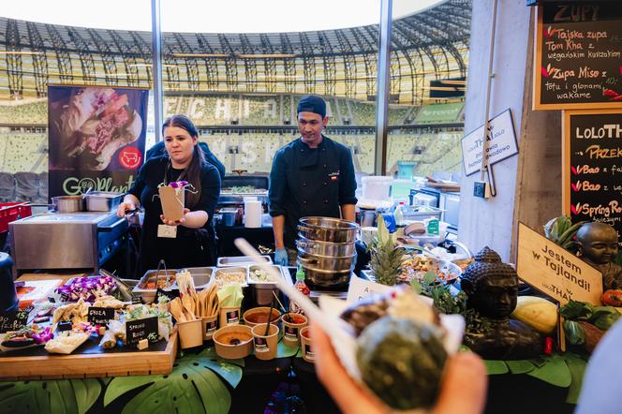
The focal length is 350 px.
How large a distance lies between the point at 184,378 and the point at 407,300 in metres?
1.00

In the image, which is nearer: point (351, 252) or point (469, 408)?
point (469, 408)

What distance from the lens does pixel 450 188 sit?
176 inches

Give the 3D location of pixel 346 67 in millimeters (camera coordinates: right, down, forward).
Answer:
(564, -2233, 5562)

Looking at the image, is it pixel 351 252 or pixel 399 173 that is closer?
pixel 351 252

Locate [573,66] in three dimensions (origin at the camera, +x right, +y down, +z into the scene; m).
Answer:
(1.68, -0.90, 2.22)

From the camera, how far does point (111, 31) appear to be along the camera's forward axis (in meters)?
4.92

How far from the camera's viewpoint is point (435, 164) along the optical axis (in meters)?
5.60

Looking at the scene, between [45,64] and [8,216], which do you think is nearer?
[8,216]

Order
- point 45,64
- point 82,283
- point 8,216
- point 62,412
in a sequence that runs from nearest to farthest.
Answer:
point 62,412 < point 82,283 < point 8,216 < point 45,64

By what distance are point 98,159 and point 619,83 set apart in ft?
15.6

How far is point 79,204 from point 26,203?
28.2 inches

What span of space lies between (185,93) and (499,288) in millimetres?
4836

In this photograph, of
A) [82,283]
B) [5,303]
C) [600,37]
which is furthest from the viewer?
[600,37]

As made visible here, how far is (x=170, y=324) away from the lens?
52.5 inches

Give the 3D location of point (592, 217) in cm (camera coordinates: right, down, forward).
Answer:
(183, 7, 225)

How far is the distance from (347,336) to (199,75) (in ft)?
17.6

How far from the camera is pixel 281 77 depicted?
17.7 ft

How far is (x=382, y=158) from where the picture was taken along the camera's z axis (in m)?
4.93

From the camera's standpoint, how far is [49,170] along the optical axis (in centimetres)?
387

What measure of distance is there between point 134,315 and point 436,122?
524cm

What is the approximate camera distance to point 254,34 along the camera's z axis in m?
5.08

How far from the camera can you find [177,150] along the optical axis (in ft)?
8.19
